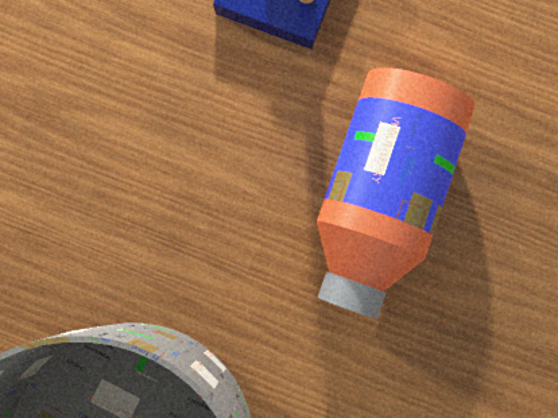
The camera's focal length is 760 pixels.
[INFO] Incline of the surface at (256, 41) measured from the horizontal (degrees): 0°
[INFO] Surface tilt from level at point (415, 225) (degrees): 35°
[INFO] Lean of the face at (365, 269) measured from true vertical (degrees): 57°
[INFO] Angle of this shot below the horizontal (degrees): 86°
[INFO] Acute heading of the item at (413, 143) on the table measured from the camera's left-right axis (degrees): 71°
